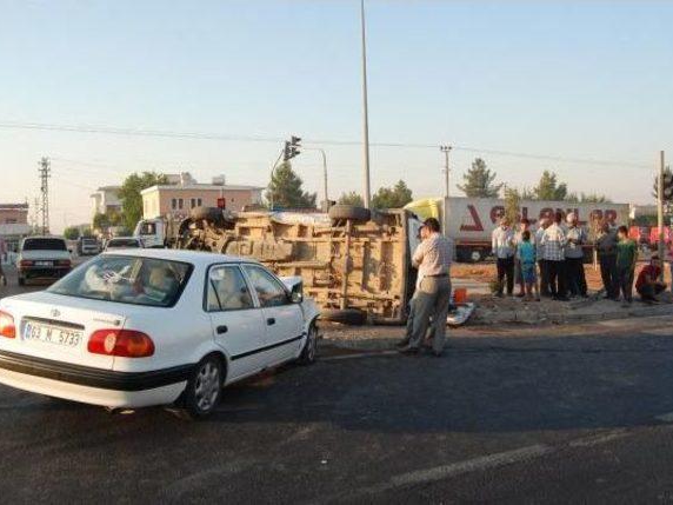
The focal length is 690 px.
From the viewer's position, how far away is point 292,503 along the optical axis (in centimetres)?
413

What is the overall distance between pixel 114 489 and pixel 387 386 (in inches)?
136

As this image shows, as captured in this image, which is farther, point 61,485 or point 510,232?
point 510,232

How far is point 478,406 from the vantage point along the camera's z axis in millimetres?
6425

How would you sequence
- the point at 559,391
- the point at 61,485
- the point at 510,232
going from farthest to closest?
the point at 510,232
the point at 559,391
the point at 61,485

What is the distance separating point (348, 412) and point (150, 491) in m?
2.25

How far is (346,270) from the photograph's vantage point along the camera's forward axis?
11415 millimetres

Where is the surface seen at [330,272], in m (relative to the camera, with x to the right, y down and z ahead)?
(-0.11, 0.34, 11.61)

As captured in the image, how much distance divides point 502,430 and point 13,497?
3.65m

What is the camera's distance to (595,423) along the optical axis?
19.5ft

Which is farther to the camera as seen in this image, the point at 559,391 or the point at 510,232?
the point at 510,232

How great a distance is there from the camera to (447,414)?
613cm

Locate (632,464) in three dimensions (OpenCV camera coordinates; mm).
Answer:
(2085, 1493, 4886)

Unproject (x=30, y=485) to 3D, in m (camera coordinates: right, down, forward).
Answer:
(-1.92, 1.46, 4.33)

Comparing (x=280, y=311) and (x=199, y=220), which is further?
(x=199, y=220)

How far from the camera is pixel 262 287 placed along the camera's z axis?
6.97 m

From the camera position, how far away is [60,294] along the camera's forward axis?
578 cm

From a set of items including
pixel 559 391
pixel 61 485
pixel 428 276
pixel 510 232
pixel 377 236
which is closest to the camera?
pixel 61 485

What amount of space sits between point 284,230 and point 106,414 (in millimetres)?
6704

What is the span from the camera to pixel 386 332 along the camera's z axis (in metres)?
10.6

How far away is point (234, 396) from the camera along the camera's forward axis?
21.9ft

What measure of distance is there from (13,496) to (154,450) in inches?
42.7

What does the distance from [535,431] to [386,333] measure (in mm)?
4859
